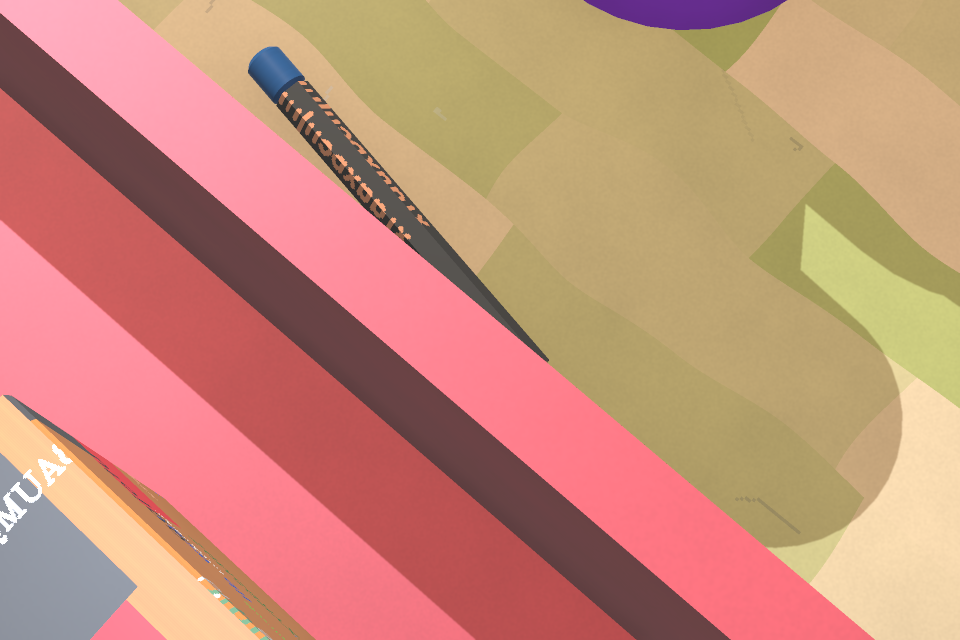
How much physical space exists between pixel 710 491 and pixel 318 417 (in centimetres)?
7.9

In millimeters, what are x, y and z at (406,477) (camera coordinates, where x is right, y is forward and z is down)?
(-14, 311, 31)

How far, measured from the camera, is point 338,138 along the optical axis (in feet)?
1.049

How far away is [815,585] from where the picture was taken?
309mm

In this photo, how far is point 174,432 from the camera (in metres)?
0.313

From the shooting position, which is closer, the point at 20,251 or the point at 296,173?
the point at 296,173

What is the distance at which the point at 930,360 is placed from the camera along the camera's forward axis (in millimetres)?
318

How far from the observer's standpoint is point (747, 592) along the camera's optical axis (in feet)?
0.625

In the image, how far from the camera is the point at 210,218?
22.9 cm

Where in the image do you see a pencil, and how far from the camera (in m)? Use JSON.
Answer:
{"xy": [369, 178], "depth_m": 0.318}

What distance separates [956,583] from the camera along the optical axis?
0.309 m

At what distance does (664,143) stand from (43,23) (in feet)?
0.506

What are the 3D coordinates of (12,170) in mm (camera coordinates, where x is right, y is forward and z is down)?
(-96, 324, -31)

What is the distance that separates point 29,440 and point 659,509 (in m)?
0.106

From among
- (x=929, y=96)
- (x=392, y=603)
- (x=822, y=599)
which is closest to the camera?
(x=822, y=599)

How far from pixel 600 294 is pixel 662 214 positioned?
0.069ft

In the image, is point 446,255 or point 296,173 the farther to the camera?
point 446,255

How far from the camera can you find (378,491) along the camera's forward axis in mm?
310
